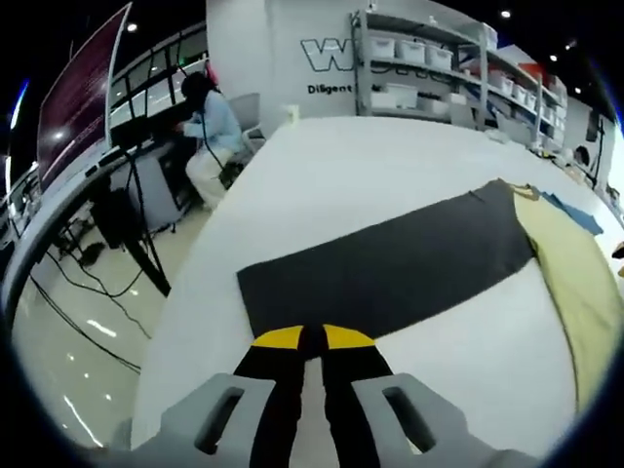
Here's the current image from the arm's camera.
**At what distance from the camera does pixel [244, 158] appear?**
174 centimeters

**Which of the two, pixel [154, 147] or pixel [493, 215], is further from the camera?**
Pixel [154, 147]

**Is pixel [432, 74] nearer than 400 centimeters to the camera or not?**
Yes

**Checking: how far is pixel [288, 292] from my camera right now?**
15 centimeters

